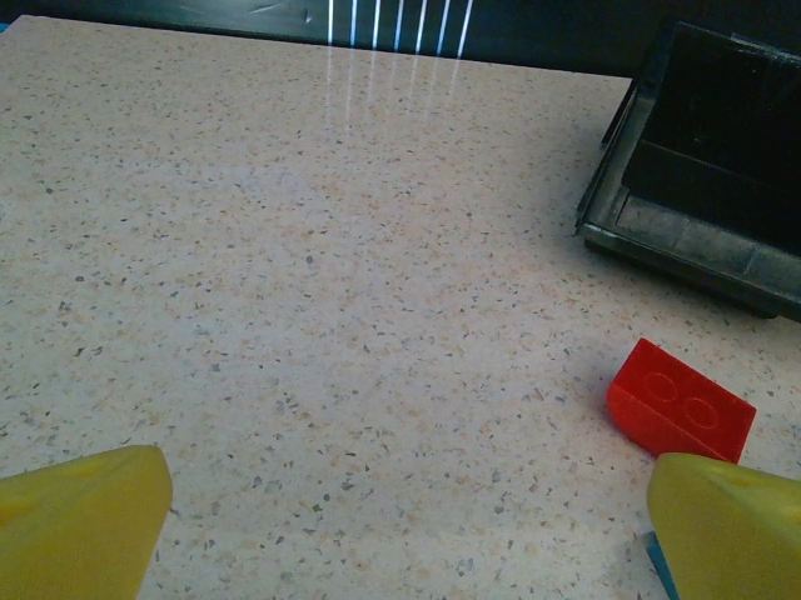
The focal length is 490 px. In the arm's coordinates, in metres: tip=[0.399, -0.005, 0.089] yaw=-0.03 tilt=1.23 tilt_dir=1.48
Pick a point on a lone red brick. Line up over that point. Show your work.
Lone red brick: pixel (680, 401)
Spot straight below the gripper: (370, 579)
Offset right in the picture: about 0.112 m
Offset up in the picture: about 0.058 m
Picture right, in the arm's axes = (cos(yaw), sin(yaw)) = (cos(-0.03), sin(-0.03)) = (1.000, -0.030)
Picture up, in the arm's axes = (-sin(yaw), cos(yaw)) = (0.030, 1.000)
Move = offset right * picture right + offset up * picture up = 0.112 * (1.000, -0.030) + 0.058 * (0.030, 1.000) = (0.114, 0.055) m
Goal = tip + move = (0.399, -0.005) + (0.114, 0.055) = (0.513, 0.050) m
Distance to move = sqrt(0.114^2 + 0.055^2) = 0.127 m
Lined up to begin with (within 0.02 m)? 0.127 >= 0.02, so no
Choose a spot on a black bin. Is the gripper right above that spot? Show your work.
Black bin: pixel (714, 188)
Spot straight below the gripper: (370, 579)
Offset right in the picture: about 0.213 m
Offset up in the picture: about 0.233 m
Picture right, in the arm's axes = (cos(yaw), sin(yaw)) = (cos(-0.03), sin(-0.03)) = (1.000, -0.030)
Picture up, in the arm's axes = (-sin(yaw), cos(yaw)) = (0.030, 1.000)
Move = offset right * picture right + offset up * picture up = 0.213 * (1.000, -0.030) + 0.233 * (0.030, 1.000) = (0.220, 0.227) m
Goal = tip + move = (0.399, -0.005) + (0.220, 0.227) = (0.619, 0.222) m
Distance to move = sqrt(0.220^2 + 0.227^2) = 0.316 m
Lined up (within 0.02 m)? 0.316 >= 0.02, so no
